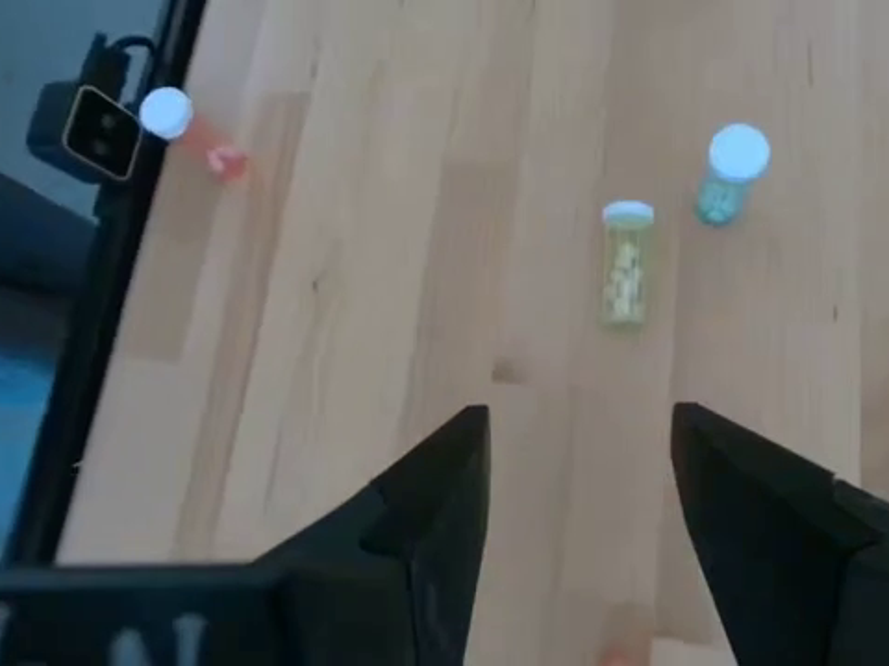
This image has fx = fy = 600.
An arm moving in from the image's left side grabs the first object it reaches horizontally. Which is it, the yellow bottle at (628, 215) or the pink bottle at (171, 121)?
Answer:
the pink bottle
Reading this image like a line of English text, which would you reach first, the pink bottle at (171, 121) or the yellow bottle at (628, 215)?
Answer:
the pink bottle
